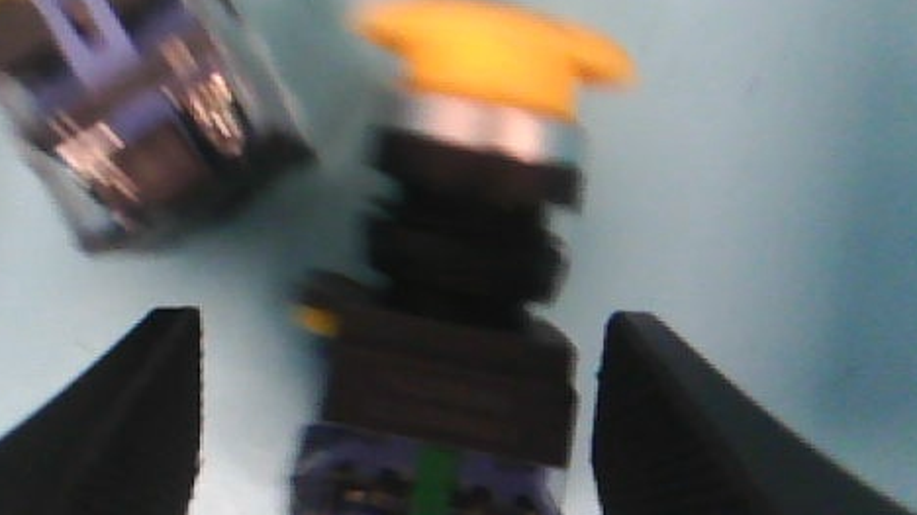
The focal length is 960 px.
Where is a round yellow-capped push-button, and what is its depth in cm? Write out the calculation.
Location: (471, 47)
Opposite edges: (485, 100), (504, 4)
Size in the image = sqrt((504 - 485)^2 + (100 - 4)^2) = 98 px
Real size: about 1.4 cm
Depth = focal length * real size / size in the image = 960 * 1.4 / 98 = 13.7 cm
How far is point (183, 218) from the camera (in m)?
0.134
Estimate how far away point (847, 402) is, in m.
0.167
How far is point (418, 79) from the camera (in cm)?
13.5
